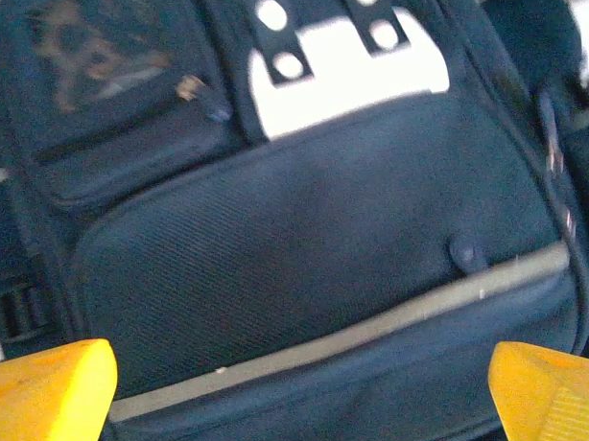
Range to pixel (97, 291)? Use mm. Roughly 197 mm.
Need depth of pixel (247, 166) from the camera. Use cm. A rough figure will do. That's 20 cm.
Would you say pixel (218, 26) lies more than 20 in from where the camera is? no
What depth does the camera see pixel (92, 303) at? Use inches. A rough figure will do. Roughly 8 in from the viewpoint.
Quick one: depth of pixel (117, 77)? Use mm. Looks like 236 mm.
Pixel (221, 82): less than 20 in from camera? yes
